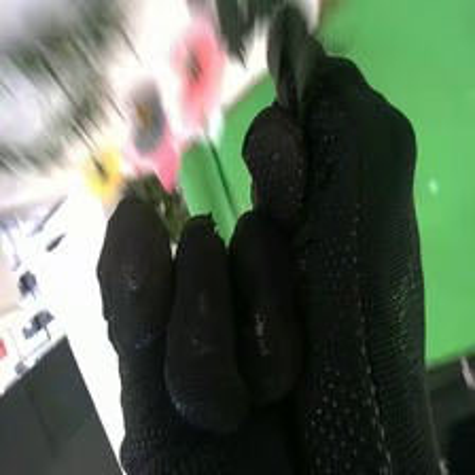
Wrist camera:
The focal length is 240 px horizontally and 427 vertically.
(1) Give me the depth of the large pink flower at column 198, row 58.
1: 7.8 in
2: 4.8 in
Solution: 1: 7.8 in
(2) I'd like to know the width of the large pink flower at column 198, row 58.
1: 1.5 in
2: 0.5 in
3: 1.0 in
4: 0.7 in
Solution: 1: 1.5 in
